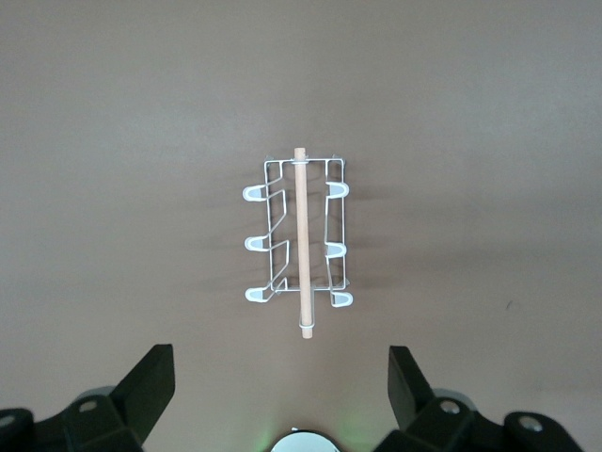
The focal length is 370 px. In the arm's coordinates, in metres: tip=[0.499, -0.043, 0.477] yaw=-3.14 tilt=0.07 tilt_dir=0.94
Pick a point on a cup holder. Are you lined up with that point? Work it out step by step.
Cup holder: at (299, 236)
Where the gripper would land: (305, 244)
Error right in the image ≈ -0.007 m
Error up in the image ≈ 0.011 m
Image right, in the arm's axes = (cos(yaw), sin(yaw)) = (cos(-3.14), sin(-3.14)) = (-1.000, -0.002)
Image up, in the arm's axes = (-sin(yaw), cos(yaw)) = (0.002, -1.000)
Move = error right × image right + error up × image up = -0.007 × (-1.000, -0.002) + 0.011 × (0.002, -1.000) = (0.007, -0.011) m
Goal = tip + move = (0.499, -0.043) + (0.007, -0.011) = (0.506, -0.054) m
Distance to move = √(0.007² + (-0.011)²) = 0.013 m
Lined up (within 0.02 m)? 0.013 < 0.02, so yes
